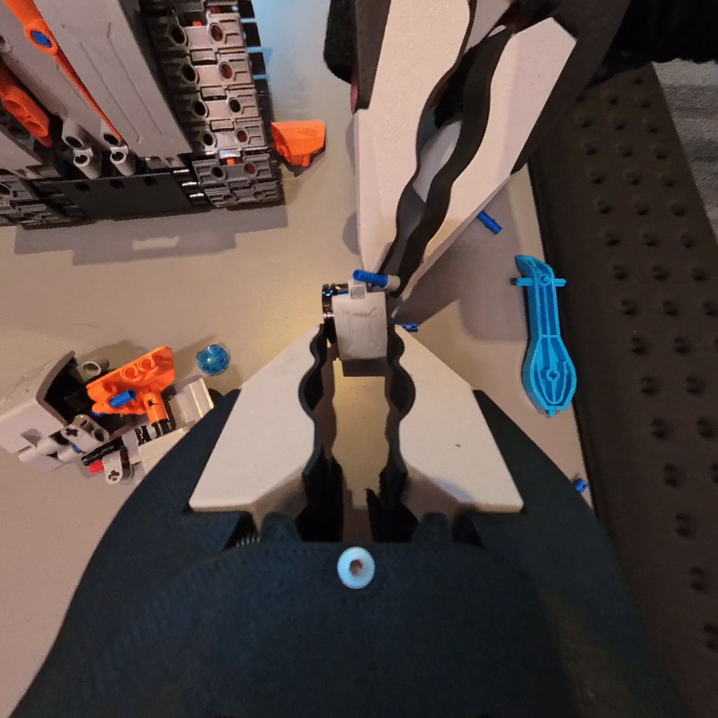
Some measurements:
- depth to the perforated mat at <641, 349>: 16.0 cm.
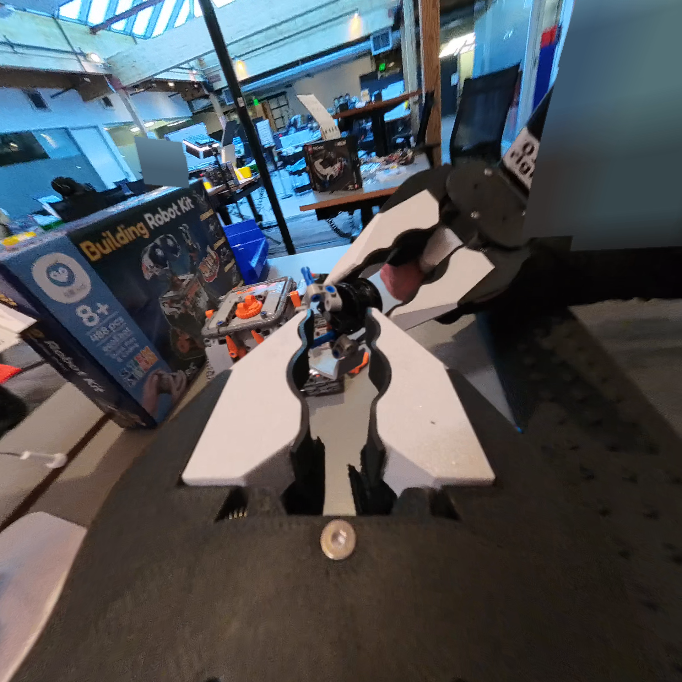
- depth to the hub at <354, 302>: 15.7 cm.
